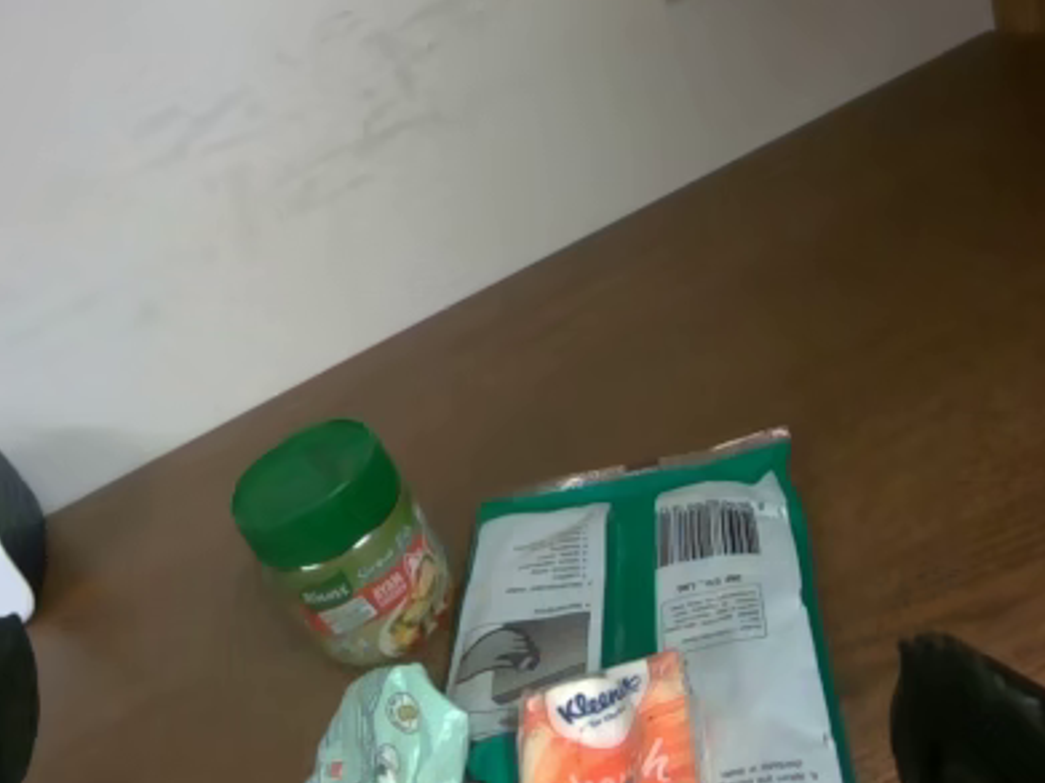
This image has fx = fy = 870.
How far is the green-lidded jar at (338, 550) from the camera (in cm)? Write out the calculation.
Physical size ≈ 6.2 cm
Edge pixels: (278, 587), (415, 504)
Apparent size = sqrt((415 - 278)^2 + (587 - 504)^2) = 160 px
Distance = focal length * physical size / apparent size = 870 * 6.2 / 160 = 33.7 cm
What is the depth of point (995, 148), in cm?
50.6
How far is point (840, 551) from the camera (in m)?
0.312
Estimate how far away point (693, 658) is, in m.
0.273
